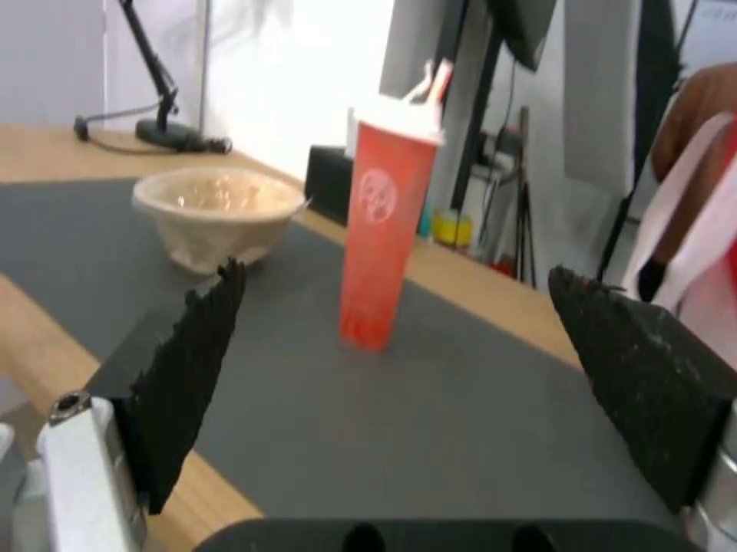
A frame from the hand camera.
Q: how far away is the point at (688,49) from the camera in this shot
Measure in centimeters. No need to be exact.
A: 188 cm
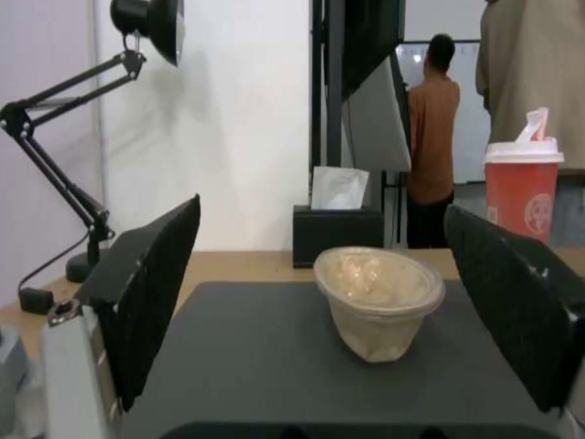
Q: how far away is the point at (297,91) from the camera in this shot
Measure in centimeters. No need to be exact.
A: 81 cm
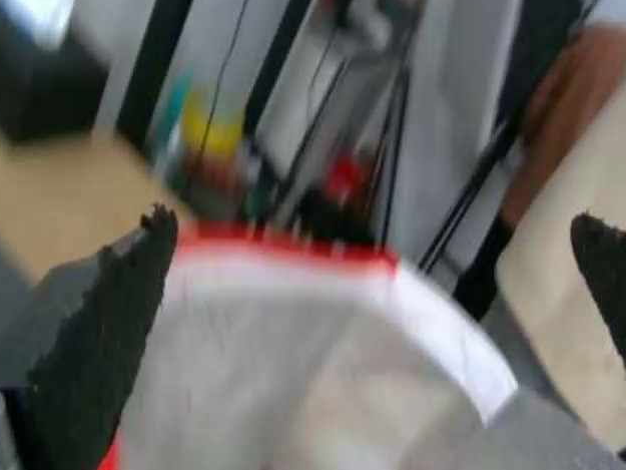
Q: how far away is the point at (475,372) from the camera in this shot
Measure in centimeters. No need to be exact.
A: 30 cm
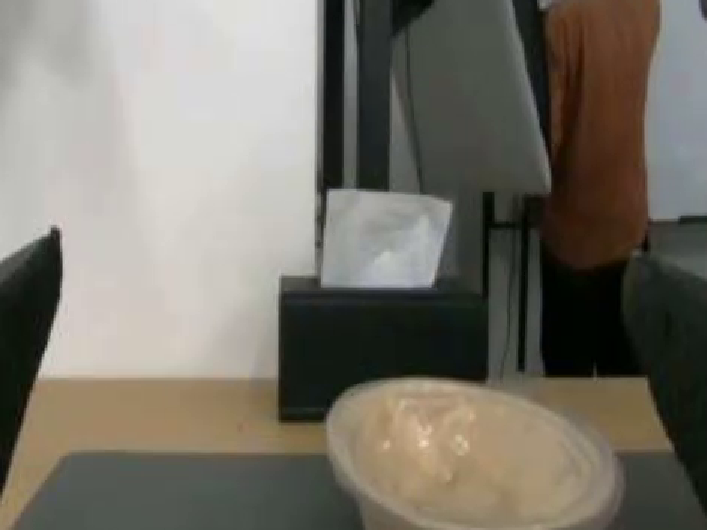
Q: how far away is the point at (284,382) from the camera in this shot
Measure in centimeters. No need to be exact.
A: 67 cm
